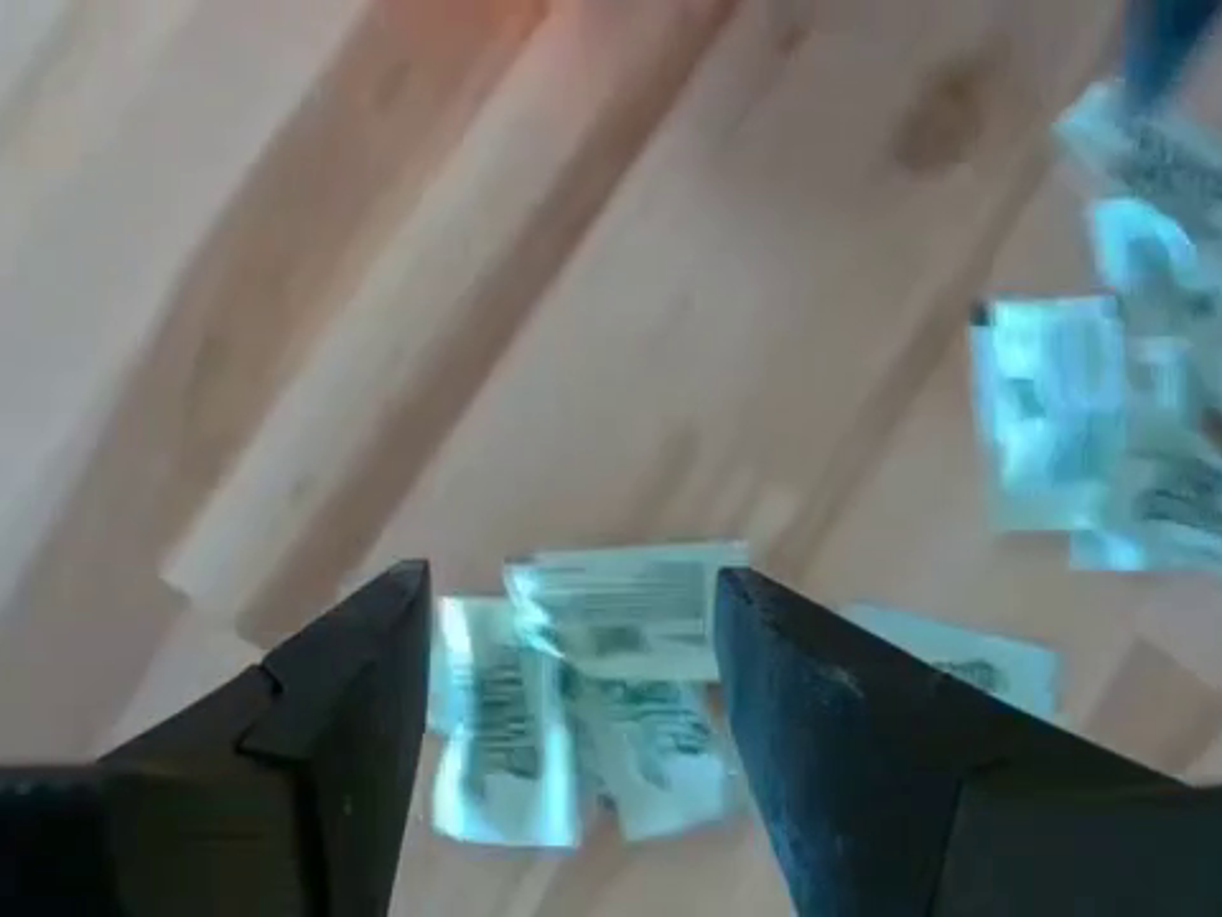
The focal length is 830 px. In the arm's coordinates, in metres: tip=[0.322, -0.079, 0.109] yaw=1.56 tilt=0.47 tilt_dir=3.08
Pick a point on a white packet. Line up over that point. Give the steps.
White packet: at (614, 602)
Going straight down, the gripper lands at: (541, 592)
Error right in the picture ≈ 0.019 m
Error up in the picture ≈ -0.003 m
Picture right, in the arm's axes = (cos(yaw), sin(yaw)) = (cos(1.56), sin(1.56)) = (0.011, 1.000)
Picture up, in the arm's axes = (-sin(yaw), cos(yaw)) = (-1.000, 0.011)
Move = error right × picture right + error up × picture up = 0.019 × (0.011, 1.000) + (-0.003) × (-1.000, 0.011) = (0.003, 0.019) m
Target = tip + move = (0.322, -0.079) + (0.003, 0.019) = (0.325, -0.060) m
Length of the move = √(0.003² + 0.019²) = 0.019 m
Lined up before moving (within 0.02 m)? 0.019 < 0.02, so yes
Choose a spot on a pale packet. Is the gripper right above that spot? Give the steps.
Pale packet: at (1045, 342)
Going straight down, the gripper lands at: (541, 592)
Error right in the picture ≈ 0.137 m
Error up in the picture ≈ 0.066 m
Picture right, in the arm's axes = (cos(yaw), sin(yaw)) = (cos(1.56), sin(1.56)) = (0.011, 1.000)
Picture up, in the arm's axes = (-sin(yaw), cos(yaw)) = (-1.000, 0.011)
Move = error right × picture right + error up × picture up = 0.137 × (0.011, 1.000) + 0.066 × (-1.000, 0.011) = (-0.064, 0.138) m
Target = tip + move = (0.322, -0.079) + (-0.064, 0.138) = (0.258, 0.059) m
Length of the move = √((-0.064)² + 0.138²) = 0.152 m
Lined up (within 0.02 m)? 0.152 ≥ 0.02, so no
